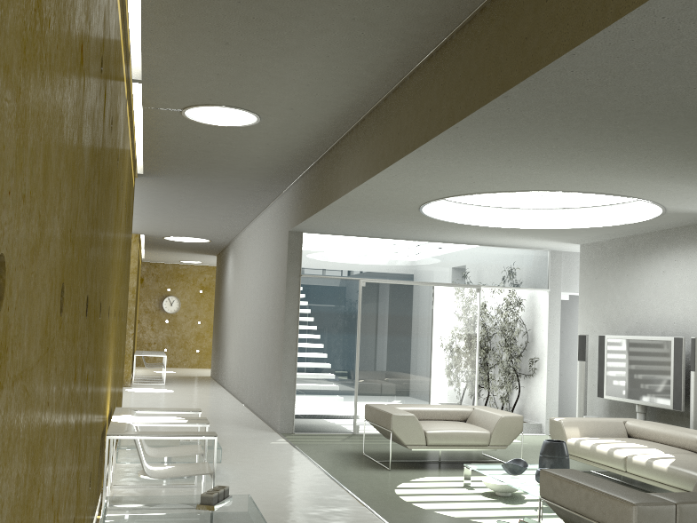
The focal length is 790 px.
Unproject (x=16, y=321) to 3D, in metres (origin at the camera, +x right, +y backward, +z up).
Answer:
(-0.63, -1.49, -0.11)

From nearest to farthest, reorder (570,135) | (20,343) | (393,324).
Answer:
(20,343) < (570,135) < (393,324)

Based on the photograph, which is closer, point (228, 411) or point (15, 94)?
point (15, 94)

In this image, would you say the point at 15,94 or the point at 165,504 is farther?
the point at 165,504

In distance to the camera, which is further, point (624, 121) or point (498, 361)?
point (498, 361)

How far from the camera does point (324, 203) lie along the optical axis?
8.50 metres

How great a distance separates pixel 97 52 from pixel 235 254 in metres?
14.0

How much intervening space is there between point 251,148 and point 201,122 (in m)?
1.09

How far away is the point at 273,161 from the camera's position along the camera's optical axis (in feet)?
29.8

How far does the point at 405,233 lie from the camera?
10325 mm

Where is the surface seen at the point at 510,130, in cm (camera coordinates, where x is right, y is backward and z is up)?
(103, -501, 83)

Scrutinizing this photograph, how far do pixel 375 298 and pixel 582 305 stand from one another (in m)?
2.80

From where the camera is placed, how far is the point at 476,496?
22.2 feet

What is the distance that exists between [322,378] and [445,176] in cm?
480

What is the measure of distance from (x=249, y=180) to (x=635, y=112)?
655 cm

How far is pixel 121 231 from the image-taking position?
6.51 metres

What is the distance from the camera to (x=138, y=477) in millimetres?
7062

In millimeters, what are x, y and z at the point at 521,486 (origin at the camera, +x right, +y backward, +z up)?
(1397, -6292, -1812)

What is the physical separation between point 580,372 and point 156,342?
678 inches

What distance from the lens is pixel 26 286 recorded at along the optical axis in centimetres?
158

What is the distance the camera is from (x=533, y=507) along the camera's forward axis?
21.1 ft

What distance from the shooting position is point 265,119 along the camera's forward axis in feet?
23.9

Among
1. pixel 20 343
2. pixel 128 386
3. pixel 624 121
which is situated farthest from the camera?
pixel 128 386
